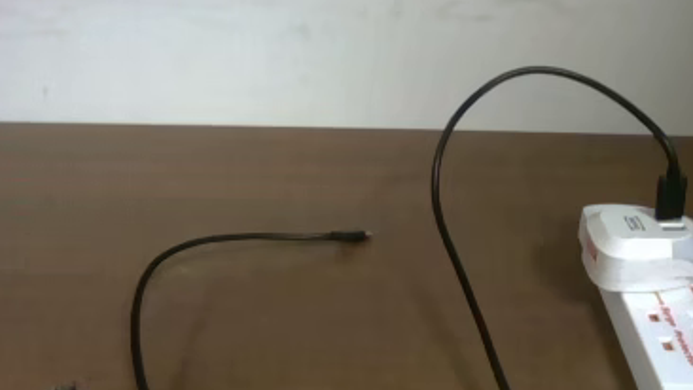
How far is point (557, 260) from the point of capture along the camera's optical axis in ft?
1.395

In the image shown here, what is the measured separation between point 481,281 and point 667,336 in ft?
0.399

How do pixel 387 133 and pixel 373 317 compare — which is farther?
pixel 387 133

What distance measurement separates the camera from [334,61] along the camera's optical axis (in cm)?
60.2

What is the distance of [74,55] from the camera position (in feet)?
2.033

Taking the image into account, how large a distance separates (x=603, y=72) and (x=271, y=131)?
33.3cm

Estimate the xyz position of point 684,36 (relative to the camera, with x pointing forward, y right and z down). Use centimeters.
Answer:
(56.2, 32.2, -15.0)

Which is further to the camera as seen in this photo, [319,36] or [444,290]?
[319,36]

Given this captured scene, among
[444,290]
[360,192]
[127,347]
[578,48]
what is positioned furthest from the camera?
[578,48]

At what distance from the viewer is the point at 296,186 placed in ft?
1.725

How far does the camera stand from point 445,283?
403 millimetres

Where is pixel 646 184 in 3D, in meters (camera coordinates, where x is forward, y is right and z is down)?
(0.519, 0.263, -0.009)

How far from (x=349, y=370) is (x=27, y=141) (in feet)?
1.458

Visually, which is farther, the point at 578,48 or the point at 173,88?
the point at 173,88

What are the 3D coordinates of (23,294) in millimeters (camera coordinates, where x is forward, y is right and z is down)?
(406, -206, 64)

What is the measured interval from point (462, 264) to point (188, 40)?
0.353 m

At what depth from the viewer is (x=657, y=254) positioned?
1.106 ft

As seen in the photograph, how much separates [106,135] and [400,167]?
296mm

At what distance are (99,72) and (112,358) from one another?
36.6 cm

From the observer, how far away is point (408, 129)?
0.629 metres

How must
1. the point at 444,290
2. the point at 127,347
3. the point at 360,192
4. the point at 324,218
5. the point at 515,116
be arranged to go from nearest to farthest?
the point at 127,347
the point at 444,290
the point at 324,218
the point at 360,192
the point at 515,116

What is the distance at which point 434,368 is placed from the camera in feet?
1.103

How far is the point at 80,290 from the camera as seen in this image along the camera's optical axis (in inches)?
16.07
